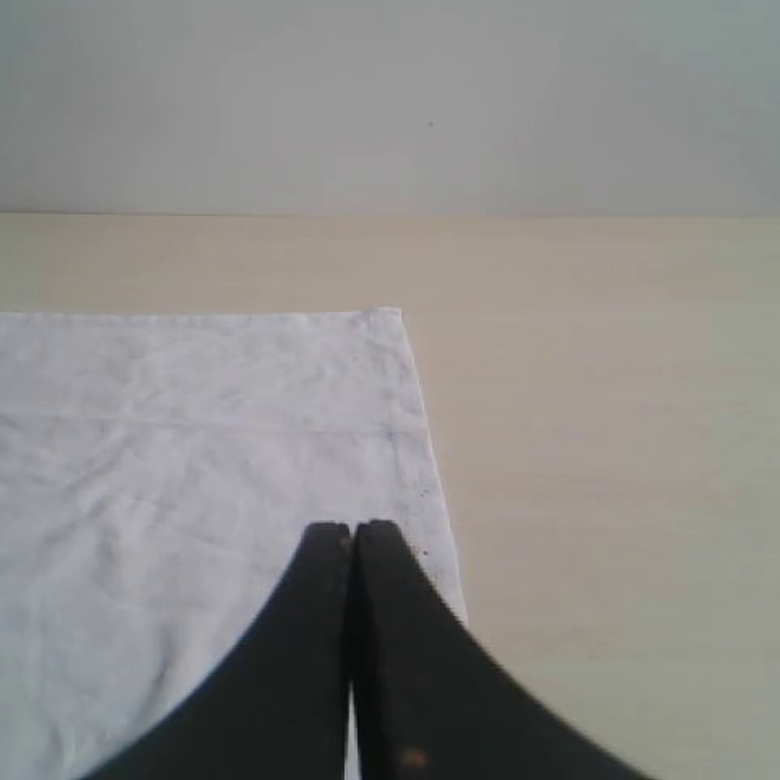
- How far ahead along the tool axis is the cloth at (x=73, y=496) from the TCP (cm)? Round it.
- 24 cm
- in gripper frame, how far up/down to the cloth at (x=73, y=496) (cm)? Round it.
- 12 cm down
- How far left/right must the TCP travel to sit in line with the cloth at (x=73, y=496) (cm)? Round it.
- 13 cm to the left
